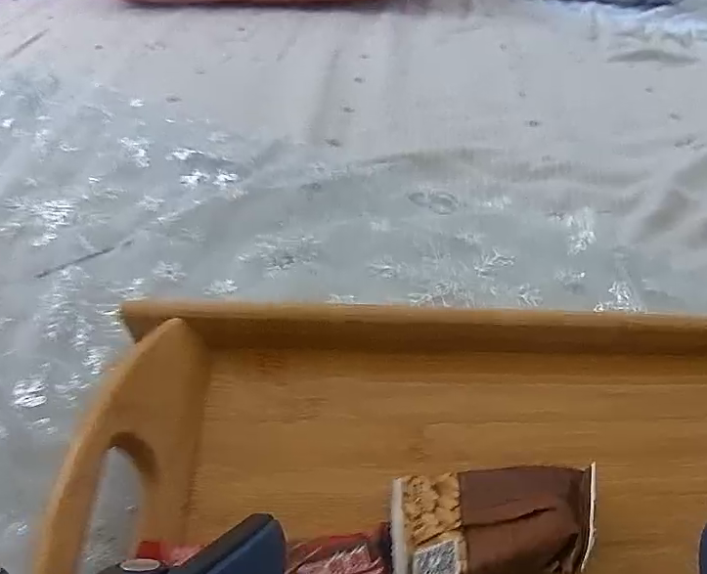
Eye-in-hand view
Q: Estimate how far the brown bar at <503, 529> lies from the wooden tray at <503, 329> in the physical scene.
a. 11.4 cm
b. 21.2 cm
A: a.
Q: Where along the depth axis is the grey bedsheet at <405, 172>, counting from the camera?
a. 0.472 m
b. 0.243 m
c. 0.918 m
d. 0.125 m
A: a.
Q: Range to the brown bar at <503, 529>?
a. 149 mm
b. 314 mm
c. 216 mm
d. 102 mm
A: c.
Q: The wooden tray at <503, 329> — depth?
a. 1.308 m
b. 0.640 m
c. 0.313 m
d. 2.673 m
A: c.
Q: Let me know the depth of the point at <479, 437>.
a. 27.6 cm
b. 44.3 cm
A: a.
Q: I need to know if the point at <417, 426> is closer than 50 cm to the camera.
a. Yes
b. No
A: a.
